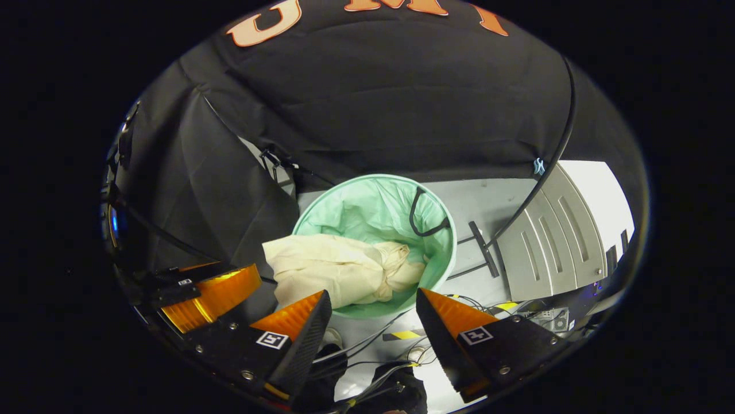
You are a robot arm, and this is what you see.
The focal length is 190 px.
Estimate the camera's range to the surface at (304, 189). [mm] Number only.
1000

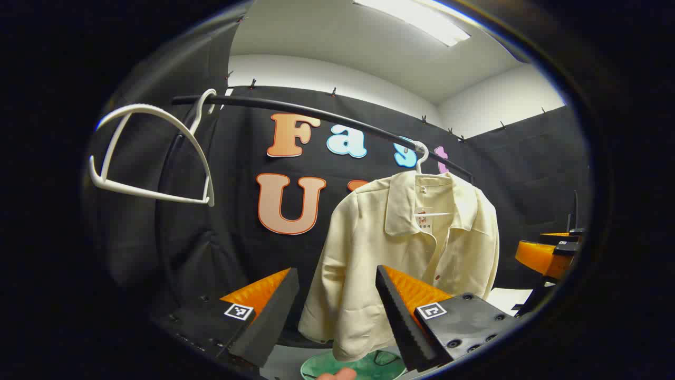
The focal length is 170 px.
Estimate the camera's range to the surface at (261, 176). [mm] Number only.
760

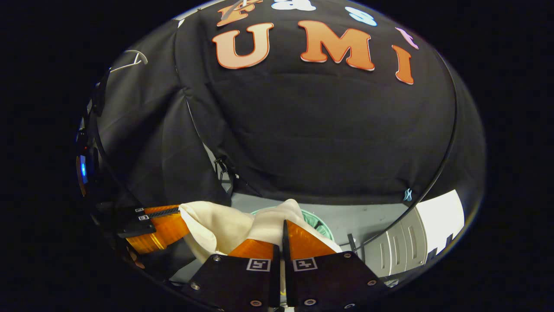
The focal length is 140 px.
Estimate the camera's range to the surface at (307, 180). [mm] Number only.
927

